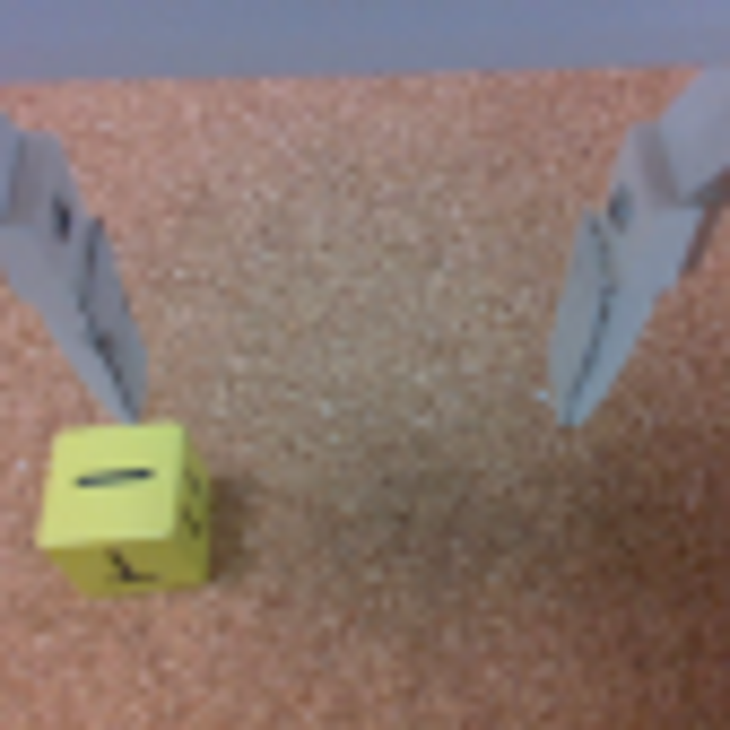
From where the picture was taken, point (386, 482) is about 0.27m away.
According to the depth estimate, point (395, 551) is 0.26m from the camera.
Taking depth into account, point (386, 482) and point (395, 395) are 0.03m apart.
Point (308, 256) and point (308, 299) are 0.02m apart.
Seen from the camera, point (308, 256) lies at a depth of 0.32m.
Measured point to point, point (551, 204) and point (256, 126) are 0.12m apart.
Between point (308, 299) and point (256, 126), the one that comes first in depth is point (308, 299).
